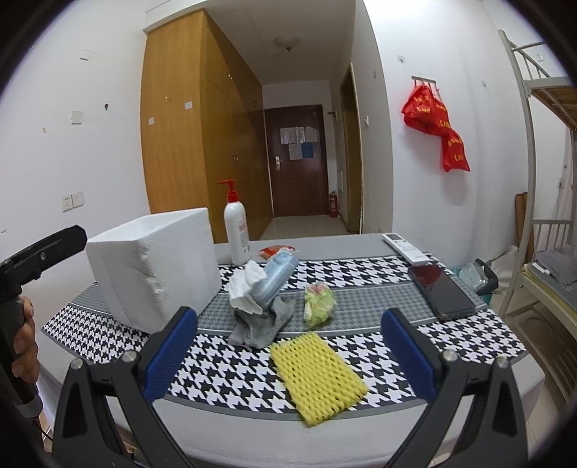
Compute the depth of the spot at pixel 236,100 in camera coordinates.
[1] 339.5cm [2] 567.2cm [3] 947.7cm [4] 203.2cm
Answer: 4
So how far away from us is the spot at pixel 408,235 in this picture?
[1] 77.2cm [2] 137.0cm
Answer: 2
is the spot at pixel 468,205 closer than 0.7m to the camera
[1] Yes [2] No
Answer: 2
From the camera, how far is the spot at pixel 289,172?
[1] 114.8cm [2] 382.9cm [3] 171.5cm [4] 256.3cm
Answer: 2
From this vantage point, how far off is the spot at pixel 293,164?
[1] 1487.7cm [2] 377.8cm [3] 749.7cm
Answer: 2
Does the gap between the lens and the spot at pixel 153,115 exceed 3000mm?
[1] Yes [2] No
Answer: 2
